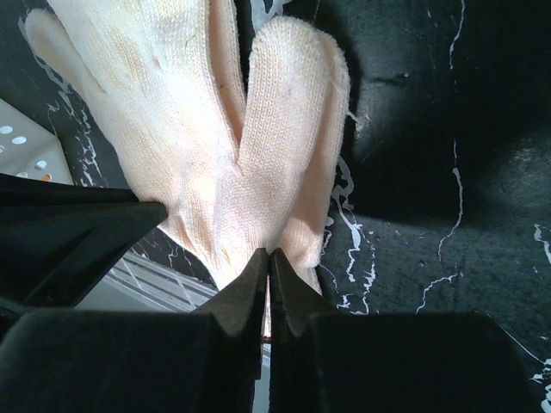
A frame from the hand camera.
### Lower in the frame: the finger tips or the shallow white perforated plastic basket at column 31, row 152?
The finger tips

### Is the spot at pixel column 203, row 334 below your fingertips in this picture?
Yes

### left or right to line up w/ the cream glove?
Left

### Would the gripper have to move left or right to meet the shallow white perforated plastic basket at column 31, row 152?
Left

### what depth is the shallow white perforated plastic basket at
24.3cm

